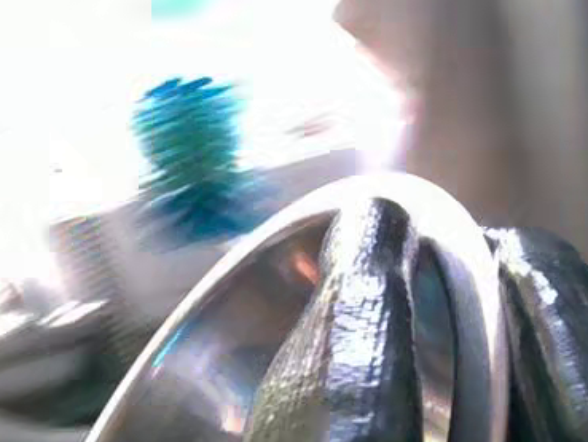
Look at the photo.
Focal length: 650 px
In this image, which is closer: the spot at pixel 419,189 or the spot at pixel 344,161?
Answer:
spot at pixel 419,189
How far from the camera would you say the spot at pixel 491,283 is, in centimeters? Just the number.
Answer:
7.5
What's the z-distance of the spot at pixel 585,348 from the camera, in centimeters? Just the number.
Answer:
6.0
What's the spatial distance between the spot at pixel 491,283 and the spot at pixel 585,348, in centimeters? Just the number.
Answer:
1.7
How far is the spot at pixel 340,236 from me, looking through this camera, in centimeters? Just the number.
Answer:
8.7
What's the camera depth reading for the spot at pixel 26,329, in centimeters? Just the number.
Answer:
45.8
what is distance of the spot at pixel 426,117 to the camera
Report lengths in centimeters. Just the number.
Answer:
31.0
